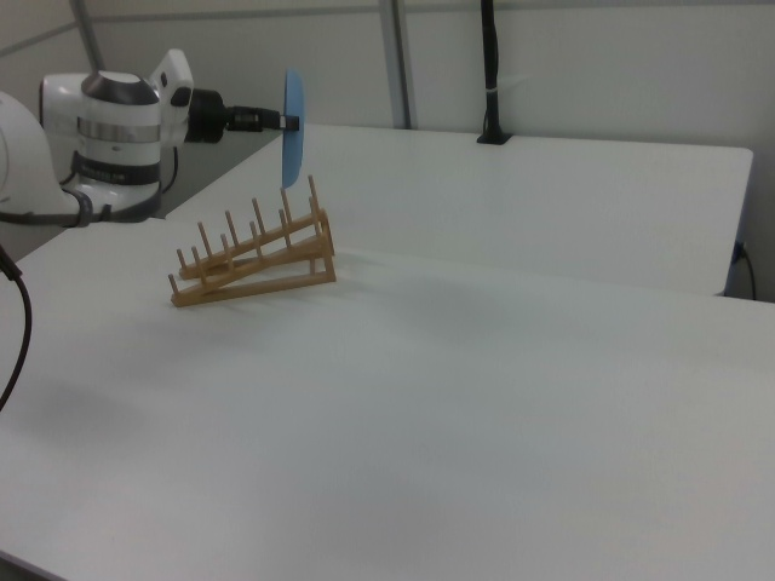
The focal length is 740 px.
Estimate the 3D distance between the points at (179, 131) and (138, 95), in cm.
12.7
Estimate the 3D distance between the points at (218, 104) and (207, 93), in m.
0.022
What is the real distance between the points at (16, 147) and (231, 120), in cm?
40.5
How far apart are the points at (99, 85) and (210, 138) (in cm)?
19.8
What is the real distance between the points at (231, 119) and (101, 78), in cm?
20.4
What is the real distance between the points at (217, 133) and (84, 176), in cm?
21.1
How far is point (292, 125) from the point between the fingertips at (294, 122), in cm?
2.1
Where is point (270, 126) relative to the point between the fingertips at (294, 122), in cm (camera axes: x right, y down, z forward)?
-2.7, 2.1, -6.8
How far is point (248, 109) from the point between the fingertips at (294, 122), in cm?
8.7
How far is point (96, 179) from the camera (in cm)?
89.4
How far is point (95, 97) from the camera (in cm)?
86.7
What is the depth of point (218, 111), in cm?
103.3
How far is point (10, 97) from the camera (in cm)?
69.4
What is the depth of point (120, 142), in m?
0.883
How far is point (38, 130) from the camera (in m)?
0.708
